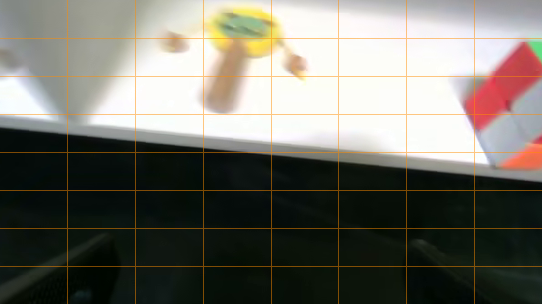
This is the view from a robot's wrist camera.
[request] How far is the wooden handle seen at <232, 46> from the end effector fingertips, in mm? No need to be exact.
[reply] 149 mm from the fingertips.
